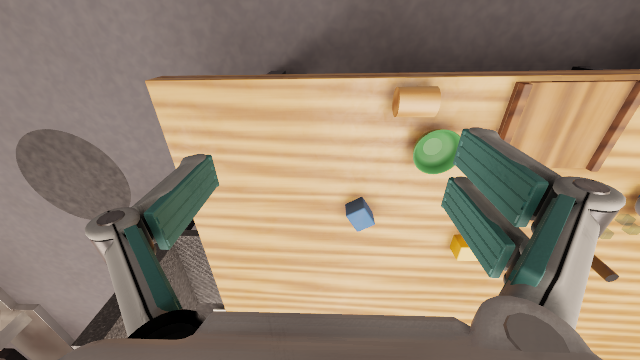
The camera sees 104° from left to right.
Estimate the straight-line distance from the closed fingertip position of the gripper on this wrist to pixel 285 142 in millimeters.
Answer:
443

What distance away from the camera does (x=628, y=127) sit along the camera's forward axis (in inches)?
20.24

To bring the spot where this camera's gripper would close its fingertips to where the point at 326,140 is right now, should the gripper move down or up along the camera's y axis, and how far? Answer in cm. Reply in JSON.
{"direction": "up", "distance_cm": 8.1}

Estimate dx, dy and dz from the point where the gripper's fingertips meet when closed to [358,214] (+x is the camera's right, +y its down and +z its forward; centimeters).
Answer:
(8.5, 8.6, 46.1)

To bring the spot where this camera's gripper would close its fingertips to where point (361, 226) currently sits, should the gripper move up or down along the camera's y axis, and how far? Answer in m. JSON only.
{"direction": "down", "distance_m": 0.118}

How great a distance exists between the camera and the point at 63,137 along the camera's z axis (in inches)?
56.41

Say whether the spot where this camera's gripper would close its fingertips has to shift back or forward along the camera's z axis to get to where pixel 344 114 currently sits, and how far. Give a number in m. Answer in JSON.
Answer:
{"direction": "forward", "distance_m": 0.392}

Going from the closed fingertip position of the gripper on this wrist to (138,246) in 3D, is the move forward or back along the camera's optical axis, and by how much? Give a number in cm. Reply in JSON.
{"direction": "back", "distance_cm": 5.6}

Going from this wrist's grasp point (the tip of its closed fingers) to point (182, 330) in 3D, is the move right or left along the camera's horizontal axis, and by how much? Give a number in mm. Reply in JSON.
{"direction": "left", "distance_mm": 34}

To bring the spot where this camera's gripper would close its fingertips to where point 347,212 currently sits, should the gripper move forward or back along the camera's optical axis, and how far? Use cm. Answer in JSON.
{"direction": "forward", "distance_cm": 47.3}

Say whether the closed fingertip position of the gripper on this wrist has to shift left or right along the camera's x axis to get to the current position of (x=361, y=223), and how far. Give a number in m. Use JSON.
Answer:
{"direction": "right", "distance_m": 0.094}

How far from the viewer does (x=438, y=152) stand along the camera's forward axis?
1.803 feet

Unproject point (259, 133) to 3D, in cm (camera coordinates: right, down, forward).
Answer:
(-13.2, -10.1, 55.0)

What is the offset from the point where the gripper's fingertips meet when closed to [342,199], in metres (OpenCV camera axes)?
(0.051, 0.054, 0.502)

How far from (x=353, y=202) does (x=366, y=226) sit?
0.214 ft

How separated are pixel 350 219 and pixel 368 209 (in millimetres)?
52

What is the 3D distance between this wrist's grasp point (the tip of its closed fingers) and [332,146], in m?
0.435

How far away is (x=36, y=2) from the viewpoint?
1104 millimetres

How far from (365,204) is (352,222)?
0.175 ft

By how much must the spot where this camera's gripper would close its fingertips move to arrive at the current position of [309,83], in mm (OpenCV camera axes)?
(-26, -183, 363)
